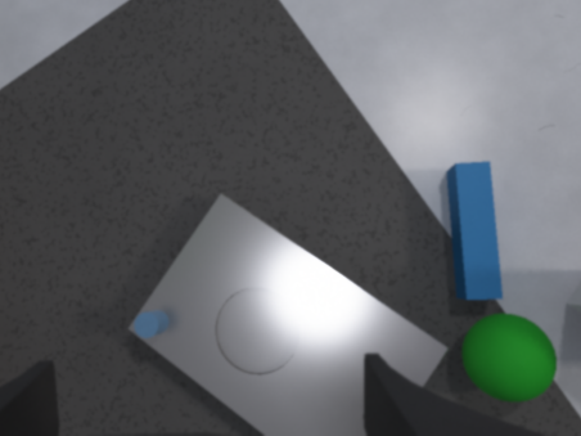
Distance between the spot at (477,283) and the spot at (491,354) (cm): 3
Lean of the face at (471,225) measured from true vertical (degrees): 90
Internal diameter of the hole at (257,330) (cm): 4
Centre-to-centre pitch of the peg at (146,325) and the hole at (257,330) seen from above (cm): 5
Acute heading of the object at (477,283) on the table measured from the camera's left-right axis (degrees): 88
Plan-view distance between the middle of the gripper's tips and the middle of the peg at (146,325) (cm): 6
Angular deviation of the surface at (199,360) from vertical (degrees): 90
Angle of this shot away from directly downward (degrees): 8
